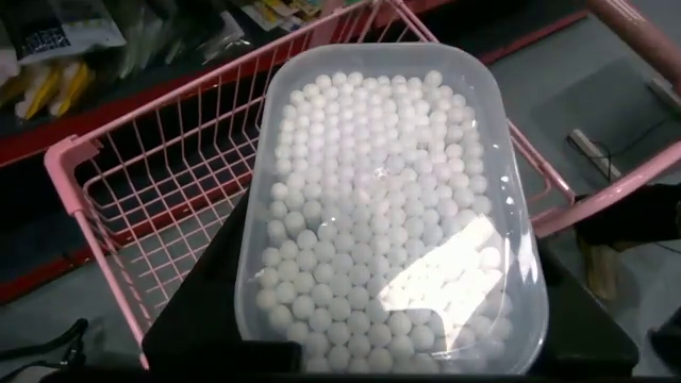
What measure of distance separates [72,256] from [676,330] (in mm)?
1899

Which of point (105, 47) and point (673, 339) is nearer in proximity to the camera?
point (105, 47)

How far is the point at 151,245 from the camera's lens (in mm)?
1041

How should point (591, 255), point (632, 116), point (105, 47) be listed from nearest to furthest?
1. point (105, 47)
2. point (591, 255)
3. point (632, 116)

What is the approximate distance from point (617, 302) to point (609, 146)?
78.9cm

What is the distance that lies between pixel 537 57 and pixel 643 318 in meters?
1.211

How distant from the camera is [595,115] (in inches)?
66.13

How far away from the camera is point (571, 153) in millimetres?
1561

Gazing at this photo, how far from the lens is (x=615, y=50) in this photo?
187.2 centimetres

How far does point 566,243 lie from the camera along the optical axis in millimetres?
1300

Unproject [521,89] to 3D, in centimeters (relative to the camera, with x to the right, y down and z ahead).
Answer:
(85.8, -47.4, 161.0)

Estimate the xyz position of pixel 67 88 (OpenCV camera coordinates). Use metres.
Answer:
(-0.457, -0.175, 0.591)

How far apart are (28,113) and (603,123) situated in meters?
2.124

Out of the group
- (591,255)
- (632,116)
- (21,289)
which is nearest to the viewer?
(21,289)

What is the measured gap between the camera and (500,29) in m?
1.570

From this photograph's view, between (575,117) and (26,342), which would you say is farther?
(575,117)

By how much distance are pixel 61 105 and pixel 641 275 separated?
5.982 feet

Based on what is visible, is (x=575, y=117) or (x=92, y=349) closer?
(x=92, y=349)

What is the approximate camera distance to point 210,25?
708mm

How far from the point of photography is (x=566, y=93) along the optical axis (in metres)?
1.683

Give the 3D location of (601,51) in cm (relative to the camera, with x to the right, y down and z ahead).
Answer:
(141.6, -75.1, 184.7)

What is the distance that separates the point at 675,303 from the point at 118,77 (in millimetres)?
1890

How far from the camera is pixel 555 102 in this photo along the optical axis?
1.643 metres
